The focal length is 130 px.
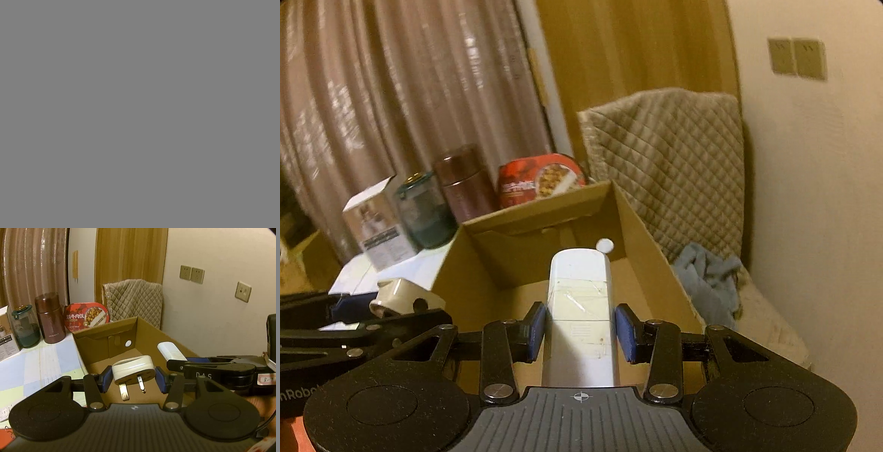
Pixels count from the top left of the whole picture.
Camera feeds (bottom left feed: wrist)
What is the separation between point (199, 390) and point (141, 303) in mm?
715

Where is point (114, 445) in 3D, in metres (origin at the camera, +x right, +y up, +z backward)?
(-0.007, -0.041, -0.035)

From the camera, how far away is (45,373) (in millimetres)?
329

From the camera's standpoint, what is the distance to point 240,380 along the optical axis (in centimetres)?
7.9

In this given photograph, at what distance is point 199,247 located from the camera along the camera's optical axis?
549 millimetres

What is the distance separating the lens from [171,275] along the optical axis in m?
0.787

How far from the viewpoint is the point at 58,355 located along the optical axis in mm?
406

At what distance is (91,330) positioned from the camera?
332mm

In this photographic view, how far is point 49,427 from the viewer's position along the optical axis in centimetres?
3.7

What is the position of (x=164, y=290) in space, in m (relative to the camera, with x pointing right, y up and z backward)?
(0.217, 0.340, -0.880)

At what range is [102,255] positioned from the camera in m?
0.524

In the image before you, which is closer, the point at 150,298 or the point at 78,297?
the point at 150,298

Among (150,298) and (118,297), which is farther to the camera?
(150,298)

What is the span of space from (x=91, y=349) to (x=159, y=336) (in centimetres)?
20.1

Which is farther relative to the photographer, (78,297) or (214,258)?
(78,297)

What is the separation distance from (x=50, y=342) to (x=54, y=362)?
0.406ft

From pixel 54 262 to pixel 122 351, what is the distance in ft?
4.114
